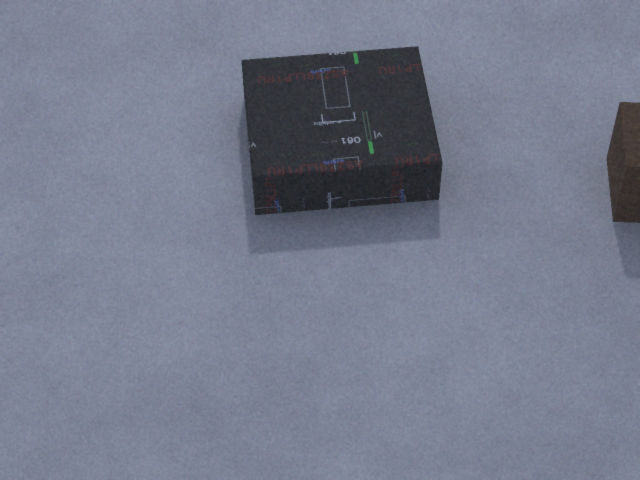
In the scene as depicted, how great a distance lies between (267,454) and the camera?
1.819ft

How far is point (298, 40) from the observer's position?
2.304ft

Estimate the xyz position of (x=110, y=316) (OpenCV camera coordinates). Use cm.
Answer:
(-9.1, 3.3, 59.7)

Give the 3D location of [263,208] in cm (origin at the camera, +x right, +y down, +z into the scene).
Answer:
(-2.6, -1.4, 62.7)

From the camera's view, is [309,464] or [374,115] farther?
[374,115]

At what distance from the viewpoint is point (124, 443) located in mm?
558

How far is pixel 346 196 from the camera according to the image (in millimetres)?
627

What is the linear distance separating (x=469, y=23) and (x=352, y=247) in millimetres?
159

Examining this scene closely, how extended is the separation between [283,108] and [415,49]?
0.07 m

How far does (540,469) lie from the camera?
549 millimetres

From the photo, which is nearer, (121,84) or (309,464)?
(309,464)

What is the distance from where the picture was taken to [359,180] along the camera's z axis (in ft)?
2.03

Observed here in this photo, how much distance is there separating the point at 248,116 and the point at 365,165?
0.06 metres

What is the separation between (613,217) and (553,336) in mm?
72

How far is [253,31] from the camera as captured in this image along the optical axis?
0.71 m

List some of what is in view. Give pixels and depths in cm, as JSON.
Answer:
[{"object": "box", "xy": [340, 130], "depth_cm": 62.6}]

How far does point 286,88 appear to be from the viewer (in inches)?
25.32

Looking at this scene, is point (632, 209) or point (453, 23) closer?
point (632, 209)
